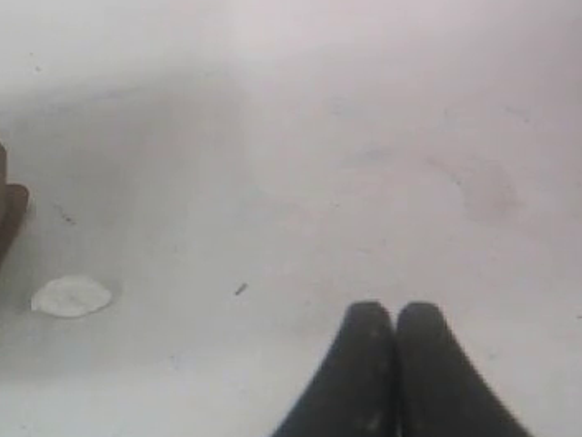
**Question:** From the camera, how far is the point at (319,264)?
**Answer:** ~36.5cm

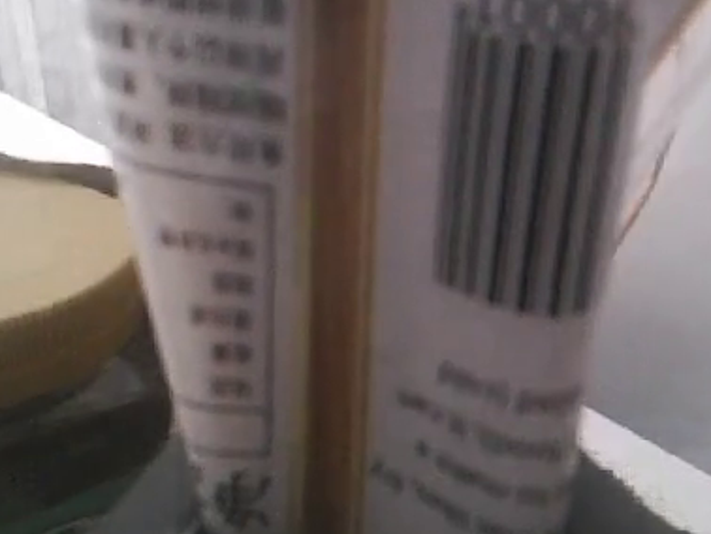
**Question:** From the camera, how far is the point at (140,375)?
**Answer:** ~22.7cm

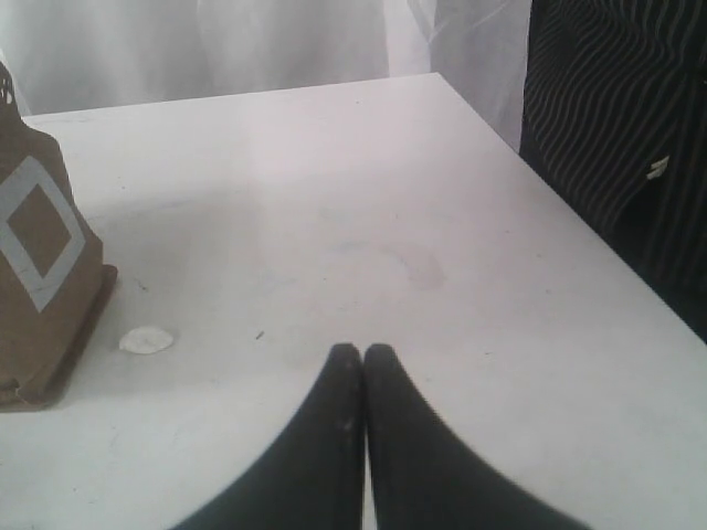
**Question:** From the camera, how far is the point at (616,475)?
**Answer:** ~26.6cm

